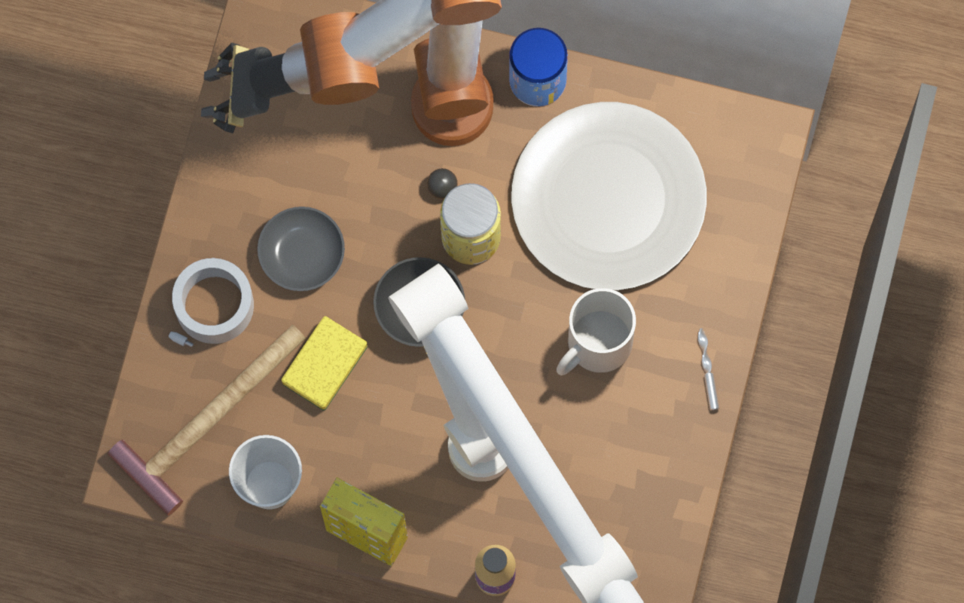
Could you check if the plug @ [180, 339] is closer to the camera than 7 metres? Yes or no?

yes

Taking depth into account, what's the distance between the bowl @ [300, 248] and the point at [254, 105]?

around 0.33 metres

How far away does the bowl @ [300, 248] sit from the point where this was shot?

around 4.88 metres

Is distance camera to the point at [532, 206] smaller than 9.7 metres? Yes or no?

yes

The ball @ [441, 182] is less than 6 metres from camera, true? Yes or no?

yes

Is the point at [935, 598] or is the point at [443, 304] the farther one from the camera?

the point at [935, 598]

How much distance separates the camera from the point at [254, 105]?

around 4.60 metres

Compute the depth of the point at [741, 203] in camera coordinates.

around 4.89 metres

